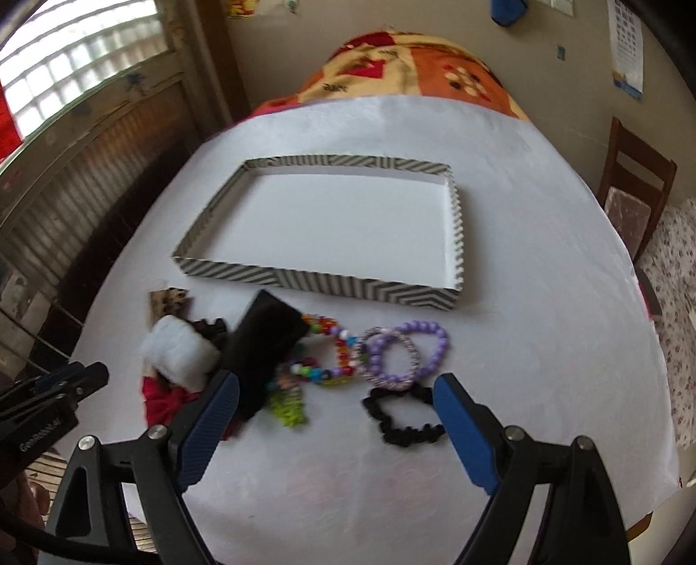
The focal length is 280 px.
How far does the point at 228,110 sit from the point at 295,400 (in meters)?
0.896

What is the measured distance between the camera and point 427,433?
0.188 m

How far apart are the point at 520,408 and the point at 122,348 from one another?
45.1cm

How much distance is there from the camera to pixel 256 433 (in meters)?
0.203

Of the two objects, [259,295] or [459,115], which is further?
[459,115]

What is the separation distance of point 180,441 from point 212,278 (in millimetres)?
280

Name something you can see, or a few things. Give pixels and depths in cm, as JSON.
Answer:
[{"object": "tray", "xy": [319, 282], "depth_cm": 26.5}]

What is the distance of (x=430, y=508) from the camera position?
157 mm

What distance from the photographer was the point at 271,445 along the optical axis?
0.197 meters

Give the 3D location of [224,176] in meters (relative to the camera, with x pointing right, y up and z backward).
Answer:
(-0.229, 0.203, -0.458)

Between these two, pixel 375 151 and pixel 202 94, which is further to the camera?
pixel 202 94

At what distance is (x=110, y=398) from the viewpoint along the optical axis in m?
0.219

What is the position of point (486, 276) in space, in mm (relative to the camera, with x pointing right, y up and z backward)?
(156, 9, -284)

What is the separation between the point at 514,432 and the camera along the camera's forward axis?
0.067 metres

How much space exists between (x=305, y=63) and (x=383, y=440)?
3.104 feet

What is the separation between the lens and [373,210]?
0.356 metres

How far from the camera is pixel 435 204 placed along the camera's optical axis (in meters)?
0.357

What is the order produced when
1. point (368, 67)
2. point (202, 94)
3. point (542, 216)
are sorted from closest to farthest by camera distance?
point (542, 216)
point (368, 67)
point (202, 94)
